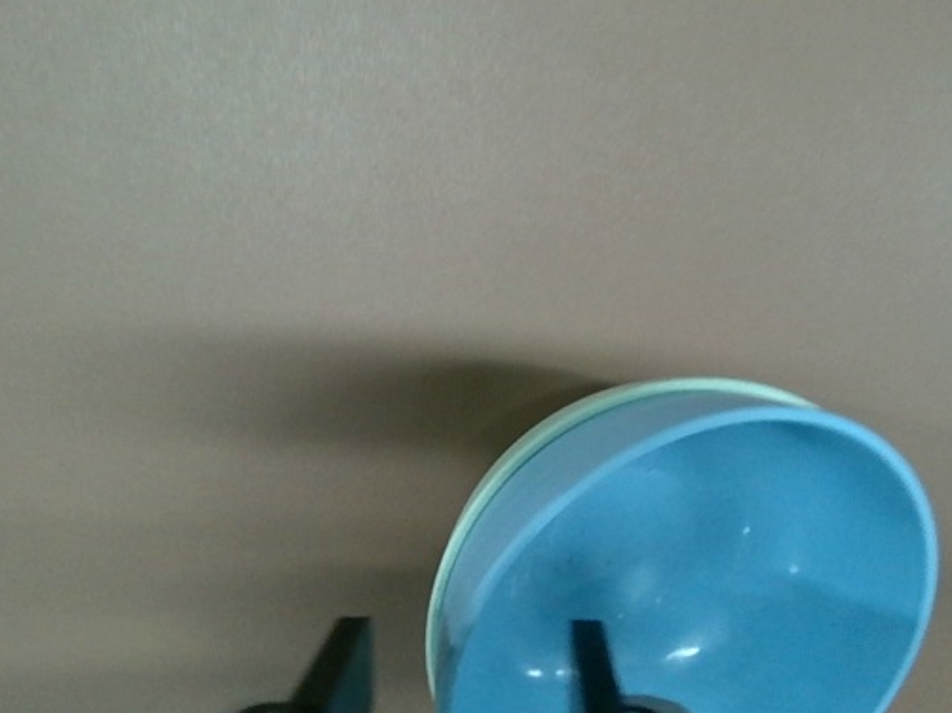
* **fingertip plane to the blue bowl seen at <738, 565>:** 5.8 centimetres
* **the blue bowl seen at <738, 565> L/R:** right
